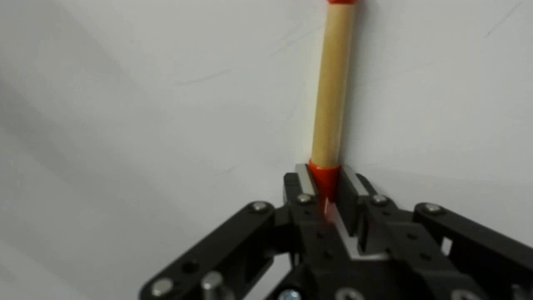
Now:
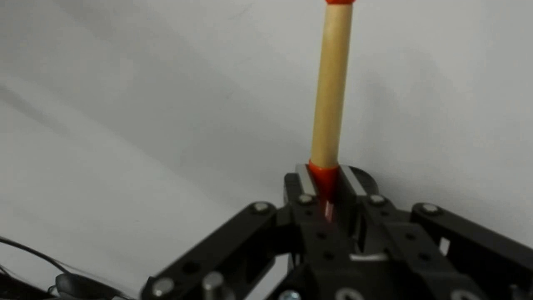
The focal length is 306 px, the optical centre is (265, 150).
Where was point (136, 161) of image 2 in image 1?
out of view
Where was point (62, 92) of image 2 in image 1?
[16, 238]
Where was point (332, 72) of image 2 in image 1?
moved
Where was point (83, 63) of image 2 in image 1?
[47, 210]
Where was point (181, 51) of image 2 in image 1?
[161, 205]
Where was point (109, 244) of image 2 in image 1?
out of view
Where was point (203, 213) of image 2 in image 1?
out of view
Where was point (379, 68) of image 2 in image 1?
hidden
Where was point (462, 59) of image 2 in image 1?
hidden
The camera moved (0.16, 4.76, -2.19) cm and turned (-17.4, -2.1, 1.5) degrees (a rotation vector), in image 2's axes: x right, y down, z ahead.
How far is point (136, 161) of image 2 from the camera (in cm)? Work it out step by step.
Same point in image 1: out of view, so can't triangulate
Depth by eye ≈ 31.5 cm
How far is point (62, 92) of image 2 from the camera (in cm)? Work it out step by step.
Same point in image 1: (16, 238)
Lens distortion: small
With the camera's turn undone = (16, 238) rotated by (17.4, 2.1, -1.5) degrees = (45, 148)
Parallax in y = 148 - 92 = 56 px
Pixels from centre = 148 - 150 = -2 px
Depth = (focal length * move down - pixels from centre * move ahead) / parallax = (306 * 4.76 - (-2) * (-2.19)) / 56 = (1456.56 - 4.38) / 56 = 1452.18 / 56 = 25.9 cm
